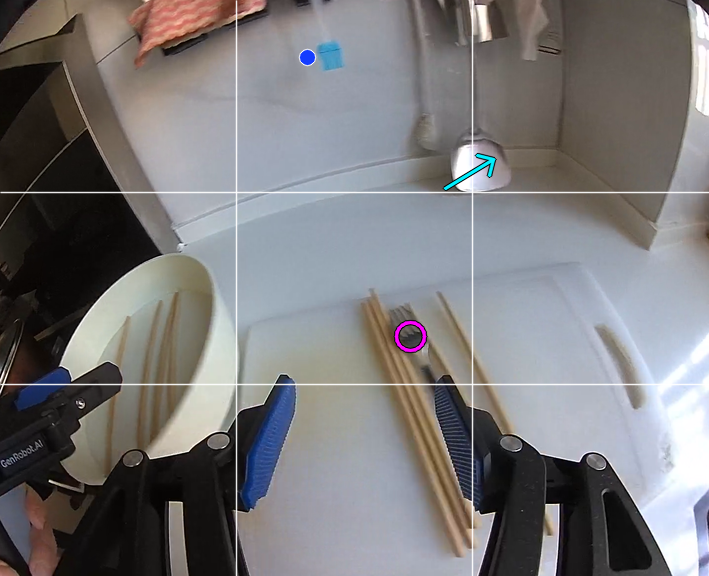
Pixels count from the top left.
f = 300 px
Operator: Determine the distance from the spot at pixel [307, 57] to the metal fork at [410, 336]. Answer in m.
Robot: 0.394 metres.
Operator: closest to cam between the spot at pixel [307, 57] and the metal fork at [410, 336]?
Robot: The metal fork at [410, 336].
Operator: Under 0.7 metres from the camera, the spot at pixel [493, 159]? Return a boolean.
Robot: True
